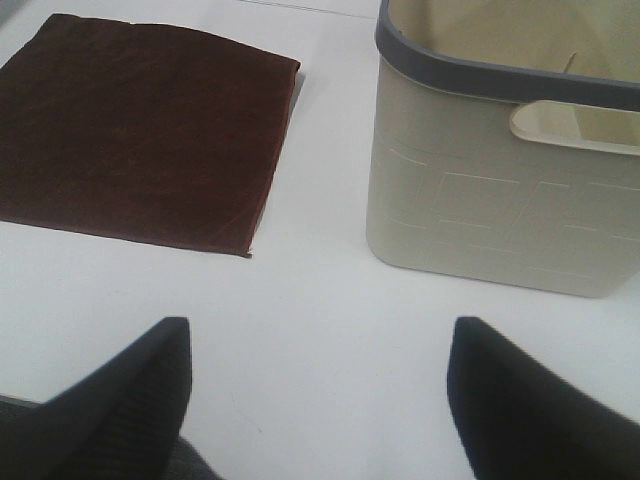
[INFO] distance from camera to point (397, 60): 271 mm
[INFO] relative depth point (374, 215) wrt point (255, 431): 55 mm
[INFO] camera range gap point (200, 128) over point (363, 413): 180 mm
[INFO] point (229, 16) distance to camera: 669 mm
